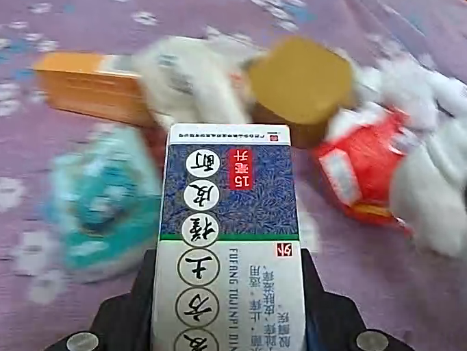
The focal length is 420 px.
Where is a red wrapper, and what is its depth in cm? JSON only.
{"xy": [356, 163], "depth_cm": 24.5}
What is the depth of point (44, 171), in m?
0.24
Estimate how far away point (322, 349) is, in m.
0.08
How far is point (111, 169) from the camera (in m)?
0.20
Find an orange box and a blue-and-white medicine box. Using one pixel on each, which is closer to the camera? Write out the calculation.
Orange box: pixel (86, 90), depth ≈ 26.4 cm
Blue-and-white medicine box: pixel (230, 266), depth ≈ 9.5 cm
Depths: 9.5 < 26.4
Closer to the camera: blue-and-white medicine box
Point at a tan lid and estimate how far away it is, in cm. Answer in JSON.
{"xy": [303, 88], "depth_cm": 26.6}
